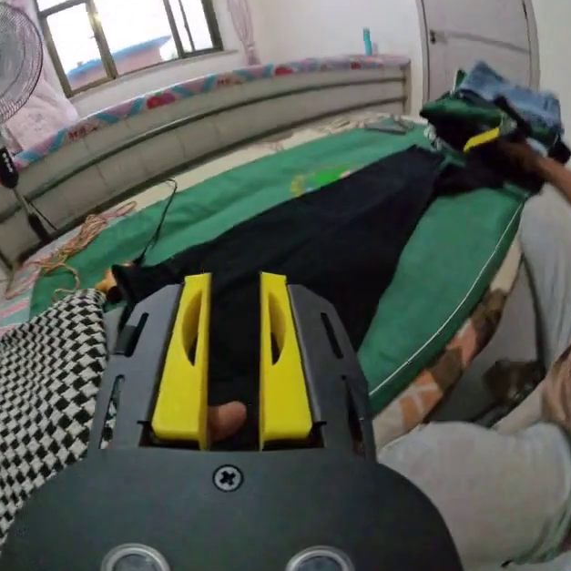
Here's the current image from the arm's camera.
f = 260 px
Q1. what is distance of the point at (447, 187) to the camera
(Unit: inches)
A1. Looks like 23.2 inches.

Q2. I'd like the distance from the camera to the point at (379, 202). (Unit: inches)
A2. 21.0 inches or so.

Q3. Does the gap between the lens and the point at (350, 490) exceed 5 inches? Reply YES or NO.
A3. NO

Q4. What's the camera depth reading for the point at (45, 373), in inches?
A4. Its depth is about 8.9 inches.

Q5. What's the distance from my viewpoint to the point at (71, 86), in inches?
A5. Depth: 57.6 inches.

